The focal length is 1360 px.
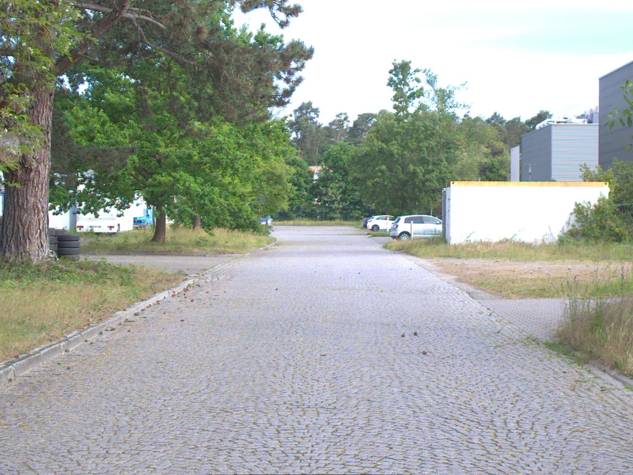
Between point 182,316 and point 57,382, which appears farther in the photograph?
point 182,316

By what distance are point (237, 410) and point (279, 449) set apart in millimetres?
1999

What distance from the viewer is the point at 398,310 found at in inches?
883

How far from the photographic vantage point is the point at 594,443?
32.4 feet

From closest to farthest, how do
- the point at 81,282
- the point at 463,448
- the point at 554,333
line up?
the point at 463,448
the point at 554,333
the point at 81,282

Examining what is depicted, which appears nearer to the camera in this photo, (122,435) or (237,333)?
(122,435)

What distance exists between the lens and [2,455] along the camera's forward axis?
911 cm

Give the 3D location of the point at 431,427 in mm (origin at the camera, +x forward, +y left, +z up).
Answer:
(10333, -870, -1437)

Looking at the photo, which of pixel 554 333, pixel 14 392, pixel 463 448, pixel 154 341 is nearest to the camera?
pixel 463 448

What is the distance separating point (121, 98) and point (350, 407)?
39.8m

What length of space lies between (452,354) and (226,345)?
280 centimetres

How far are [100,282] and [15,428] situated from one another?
15.1 m

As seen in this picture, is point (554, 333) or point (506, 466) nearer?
point (506, 466)

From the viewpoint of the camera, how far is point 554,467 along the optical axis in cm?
879

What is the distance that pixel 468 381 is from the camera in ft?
43.6

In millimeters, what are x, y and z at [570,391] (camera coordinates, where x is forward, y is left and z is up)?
(12806, -2393, -1440)

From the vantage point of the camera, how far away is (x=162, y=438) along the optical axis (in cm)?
975

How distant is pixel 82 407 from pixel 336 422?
2.34m

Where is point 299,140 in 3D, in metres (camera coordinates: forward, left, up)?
(54.57, 0.68, 3.87)

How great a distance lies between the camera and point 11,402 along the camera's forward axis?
12.1m

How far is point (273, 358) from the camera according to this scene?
15.1 m

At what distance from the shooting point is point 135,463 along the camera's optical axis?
8.76 meters

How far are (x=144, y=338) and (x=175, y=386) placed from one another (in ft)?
18.3
